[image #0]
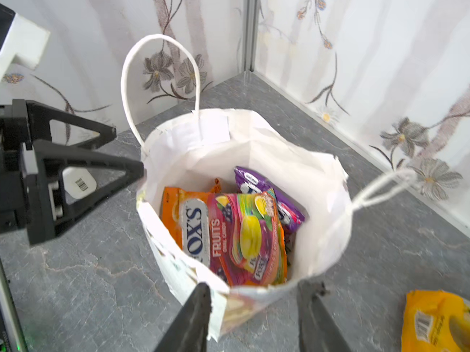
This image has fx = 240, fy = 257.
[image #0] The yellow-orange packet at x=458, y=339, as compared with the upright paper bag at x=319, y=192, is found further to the right in the image.
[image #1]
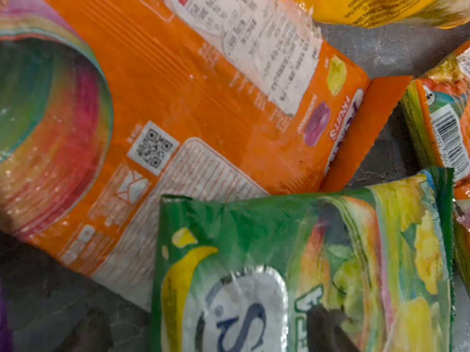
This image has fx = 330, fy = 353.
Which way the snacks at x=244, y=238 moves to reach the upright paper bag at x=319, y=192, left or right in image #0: right.
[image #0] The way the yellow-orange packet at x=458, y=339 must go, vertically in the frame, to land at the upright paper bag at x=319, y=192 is up.
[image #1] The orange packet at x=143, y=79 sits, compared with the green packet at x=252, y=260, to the left in the photo.
